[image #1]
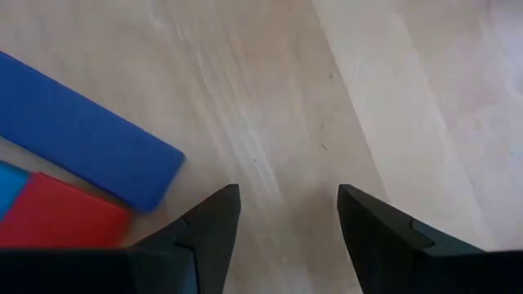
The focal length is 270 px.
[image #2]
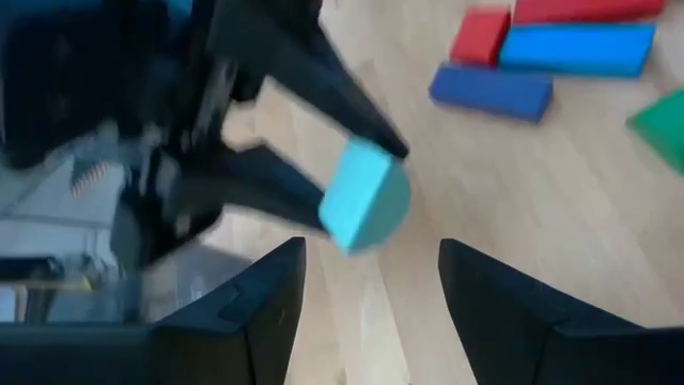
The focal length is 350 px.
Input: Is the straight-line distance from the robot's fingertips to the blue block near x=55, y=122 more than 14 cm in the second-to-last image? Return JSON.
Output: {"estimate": false}
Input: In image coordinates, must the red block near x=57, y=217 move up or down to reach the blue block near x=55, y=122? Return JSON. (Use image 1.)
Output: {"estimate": "up"}
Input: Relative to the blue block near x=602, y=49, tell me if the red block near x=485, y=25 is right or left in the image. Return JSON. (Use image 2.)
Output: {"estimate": "left"}
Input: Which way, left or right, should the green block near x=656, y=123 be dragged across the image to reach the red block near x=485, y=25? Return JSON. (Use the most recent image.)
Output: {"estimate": "left"}
